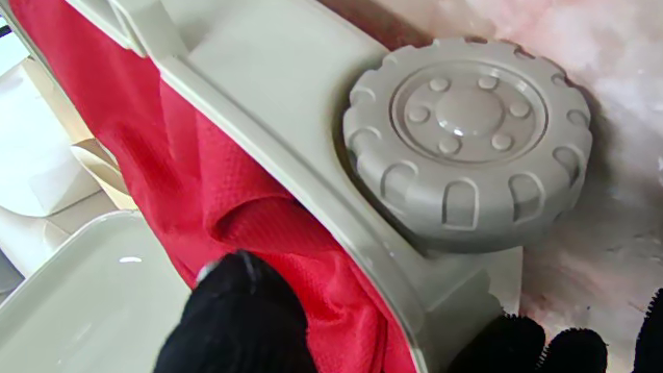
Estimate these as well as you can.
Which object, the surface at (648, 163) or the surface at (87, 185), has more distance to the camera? The surface at (87, 185)
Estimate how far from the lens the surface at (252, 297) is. Around 8.0cm
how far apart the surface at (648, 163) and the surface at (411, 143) Around 6.2cm
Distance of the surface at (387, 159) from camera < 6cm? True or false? False
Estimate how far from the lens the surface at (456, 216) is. Around 10.6cm
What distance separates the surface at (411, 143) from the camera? Around 11.4cm
